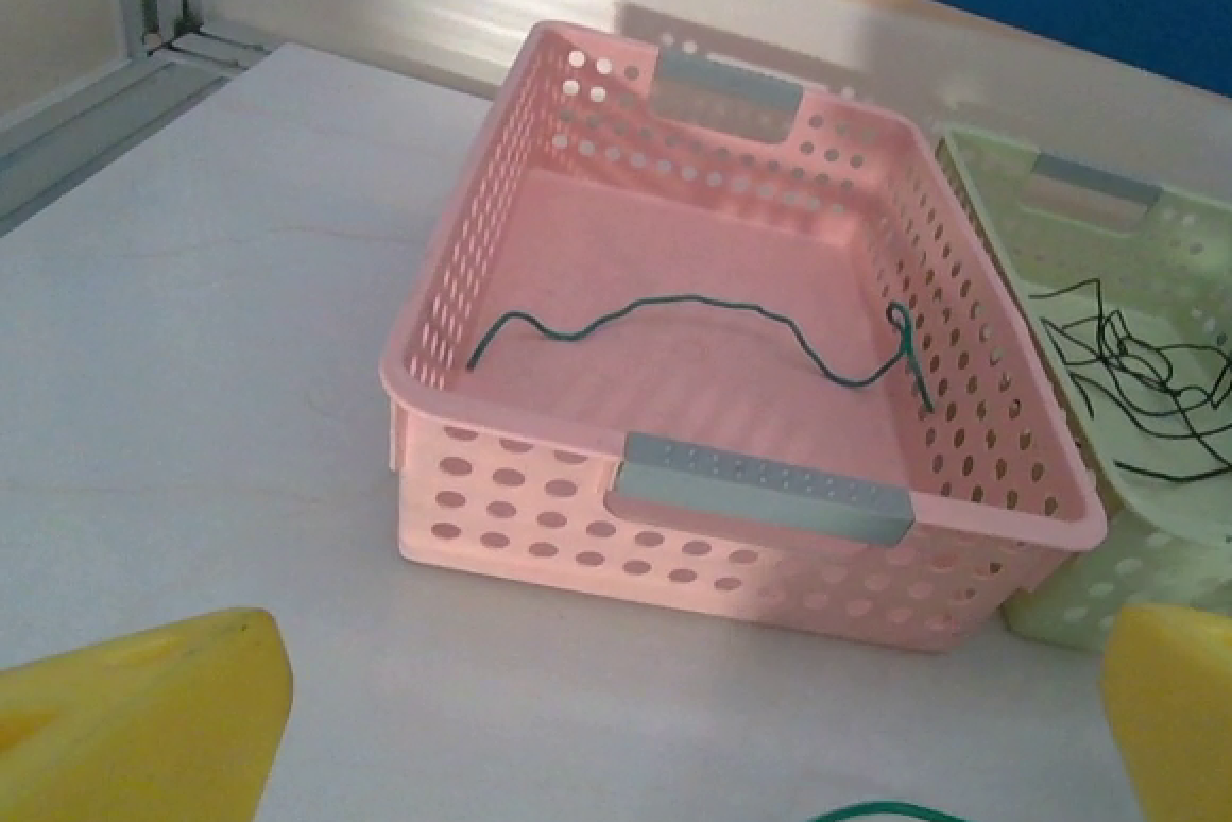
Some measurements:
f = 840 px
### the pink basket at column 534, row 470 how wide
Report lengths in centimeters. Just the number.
21

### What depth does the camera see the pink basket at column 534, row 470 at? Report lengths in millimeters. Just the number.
226

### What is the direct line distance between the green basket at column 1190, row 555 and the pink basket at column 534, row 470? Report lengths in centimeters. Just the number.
20

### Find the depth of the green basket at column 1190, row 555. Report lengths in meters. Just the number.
0.25

